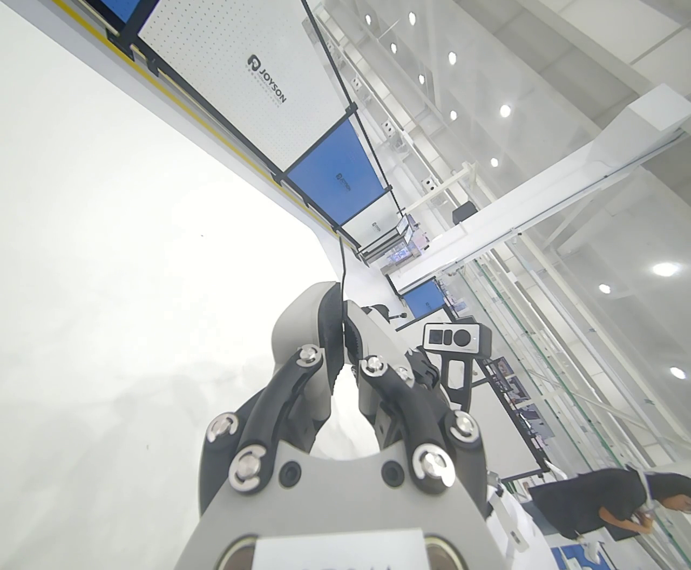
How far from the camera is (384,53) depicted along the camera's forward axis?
4.400 meters

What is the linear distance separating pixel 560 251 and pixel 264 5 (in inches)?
176.14

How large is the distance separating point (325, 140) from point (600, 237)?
11.485ft

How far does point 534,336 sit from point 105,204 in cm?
541.7

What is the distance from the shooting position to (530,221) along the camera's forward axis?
8.082 feet

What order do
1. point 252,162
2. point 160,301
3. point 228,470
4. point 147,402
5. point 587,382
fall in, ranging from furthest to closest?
point 587,382, point 252,162, point 160,301, point 147,402, point 228,470

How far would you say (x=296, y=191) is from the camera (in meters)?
2.226

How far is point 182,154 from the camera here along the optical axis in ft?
1.127

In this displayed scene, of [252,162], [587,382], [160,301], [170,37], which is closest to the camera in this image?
[160,301]

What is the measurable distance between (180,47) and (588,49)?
3.218 meters

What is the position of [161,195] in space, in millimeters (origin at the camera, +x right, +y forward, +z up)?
(-197, 271, 103)

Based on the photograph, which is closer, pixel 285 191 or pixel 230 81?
pixel 230 81

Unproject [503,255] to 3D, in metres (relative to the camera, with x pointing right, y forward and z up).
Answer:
(2.925, 4.187, 0.550)

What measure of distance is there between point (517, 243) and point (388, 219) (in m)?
2.332

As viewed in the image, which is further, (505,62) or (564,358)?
(564,358)

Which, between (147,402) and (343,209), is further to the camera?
(343,209)

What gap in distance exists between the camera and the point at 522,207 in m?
2.435

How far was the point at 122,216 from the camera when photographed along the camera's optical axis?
0.716 feet

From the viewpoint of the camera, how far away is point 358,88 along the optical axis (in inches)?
173.50

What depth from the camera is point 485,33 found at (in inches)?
109.83

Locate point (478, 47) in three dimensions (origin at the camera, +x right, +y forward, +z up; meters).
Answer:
(1.749, 2.957, 2.954)

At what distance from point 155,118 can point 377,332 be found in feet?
1.415

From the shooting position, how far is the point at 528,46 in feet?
8.260
